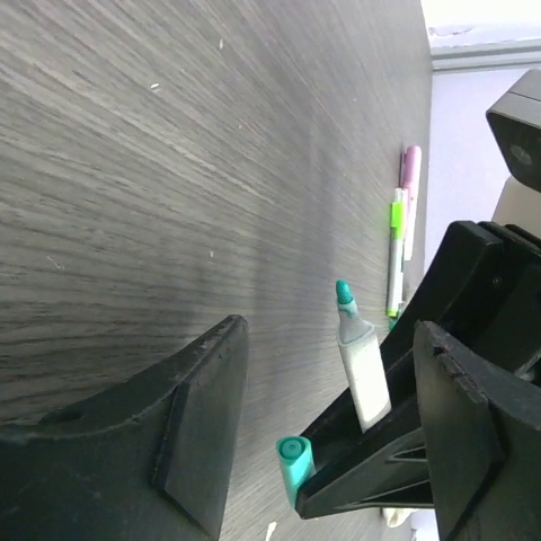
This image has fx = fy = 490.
Does the pen at <399, 207> have to move left or right to be centred horizontally in the picture?
Left.

is the pink highlighter at <413, 152> close enough for the fingertips if they can only reach 11 in?
No.

